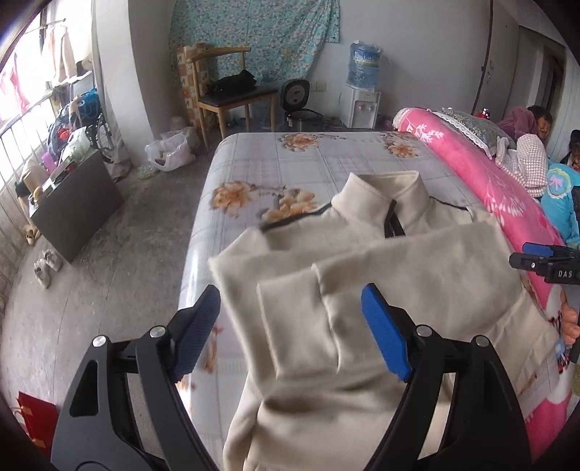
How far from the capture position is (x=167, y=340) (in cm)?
6.5

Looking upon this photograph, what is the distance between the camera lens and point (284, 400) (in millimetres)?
158

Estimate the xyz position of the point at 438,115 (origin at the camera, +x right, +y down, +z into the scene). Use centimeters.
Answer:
(56.9, -45.0, 63.9)

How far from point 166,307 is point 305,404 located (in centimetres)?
75.9

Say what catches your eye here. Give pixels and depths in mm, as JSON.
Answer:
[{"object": "bed", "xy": [290, 159], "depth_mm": 473}, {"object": "cream jacket", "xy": [381, 275], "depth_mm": 267}]

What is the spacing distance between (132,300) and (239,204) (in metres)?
0.752

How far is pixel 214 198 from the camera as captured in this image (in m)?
0.384

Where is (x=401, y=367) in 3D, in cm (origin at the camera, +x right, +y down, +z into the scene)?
(3.9, 4.8, 6.1)

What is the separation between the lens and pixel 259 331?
0.702ft

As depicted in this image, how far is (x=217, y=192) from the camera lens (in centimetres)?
39.4

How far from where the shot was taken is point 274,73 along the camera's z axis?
59.12 inches

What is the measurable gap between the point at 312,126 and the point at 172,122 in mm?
1084

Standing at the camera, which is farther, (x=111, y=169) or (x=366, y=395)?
(x=111, y=169)

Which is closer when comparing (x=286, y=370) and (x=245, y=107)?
(x=286, y=370)

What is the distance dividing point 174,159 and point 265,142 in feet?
3.360

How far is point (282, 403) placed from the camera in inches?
6.16

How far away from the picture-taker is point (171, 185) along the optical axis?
1.201m
